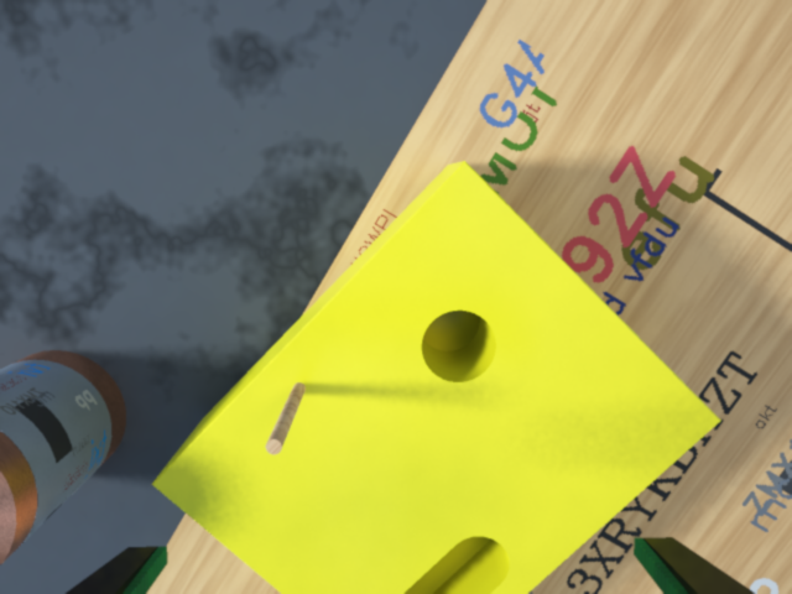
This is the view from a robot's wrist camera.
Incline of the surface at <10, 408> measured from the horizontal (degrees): 90
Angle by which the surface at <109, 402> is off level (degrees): 90
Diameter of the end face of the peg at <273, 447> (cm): 0.4
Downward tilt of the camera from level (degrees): 79
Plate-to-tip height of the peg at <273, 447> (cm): 4.6
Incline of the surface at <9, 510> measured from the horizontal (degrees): 60
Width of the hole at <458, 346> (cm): 2.4
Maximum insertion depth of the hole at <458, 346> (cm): 3.9
